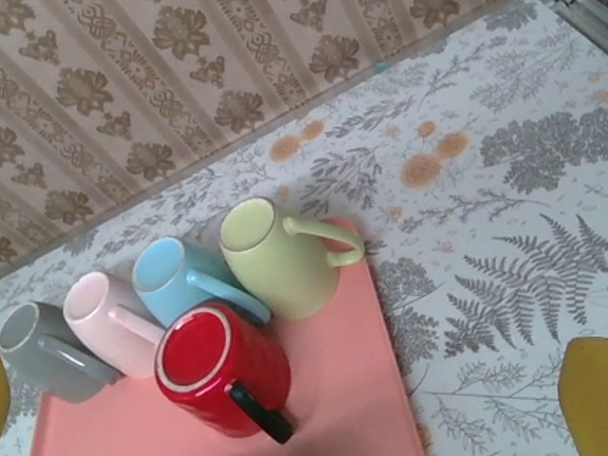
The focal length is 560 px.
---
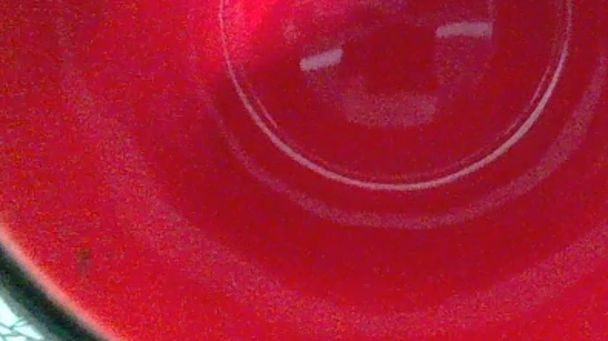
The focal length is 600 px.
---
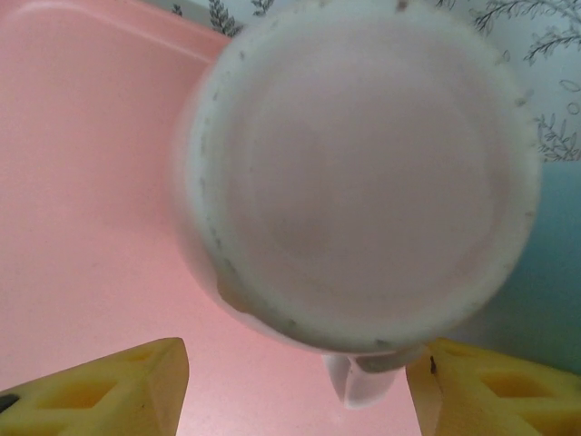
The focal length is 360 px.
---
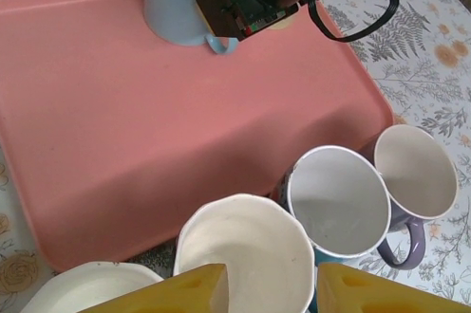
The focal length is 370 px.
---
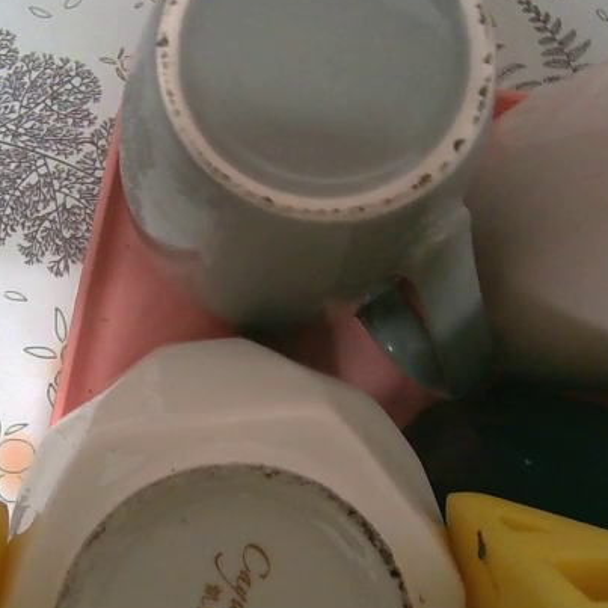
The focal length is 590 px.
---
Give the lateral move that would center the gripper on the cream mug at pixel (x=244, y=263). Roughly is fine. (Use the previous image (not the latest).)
17mm left
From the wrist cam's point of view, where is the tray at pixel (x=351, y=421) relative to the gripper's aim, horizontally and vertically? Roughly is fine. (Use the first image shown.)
60mm right, 301mm down
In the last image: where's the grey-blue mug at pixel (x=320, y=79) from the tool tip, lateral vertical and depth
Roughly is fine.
15mm right, 65mm up, 27mm forward
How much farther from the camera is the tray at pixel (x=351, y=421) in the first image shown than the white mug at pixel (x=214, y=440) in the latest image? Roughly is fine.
361mm
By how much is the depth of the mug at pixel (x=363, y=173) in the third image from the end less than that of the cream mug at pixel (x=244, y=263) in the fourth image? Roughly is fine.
204mm
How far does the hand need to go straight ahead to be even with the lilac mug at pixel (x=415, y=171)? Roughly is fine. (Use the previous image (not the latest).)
246mm
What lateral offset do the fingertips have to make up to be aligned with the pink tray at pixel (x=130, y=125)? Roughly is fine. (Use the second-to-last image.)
127mm left
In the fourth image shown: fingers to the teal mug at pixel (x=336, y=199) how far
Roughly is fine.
228mm
